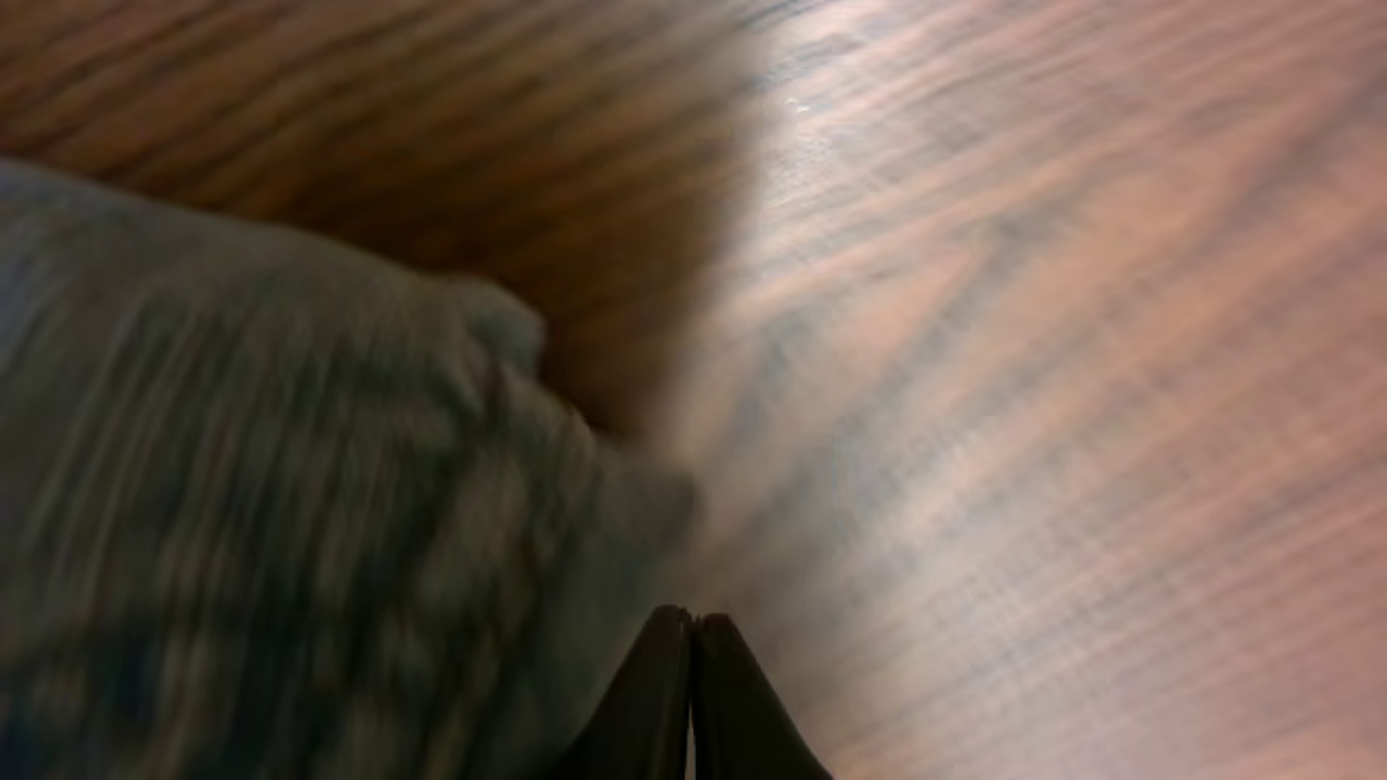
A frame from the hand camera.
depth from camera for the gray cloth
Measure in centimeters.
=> 9.7
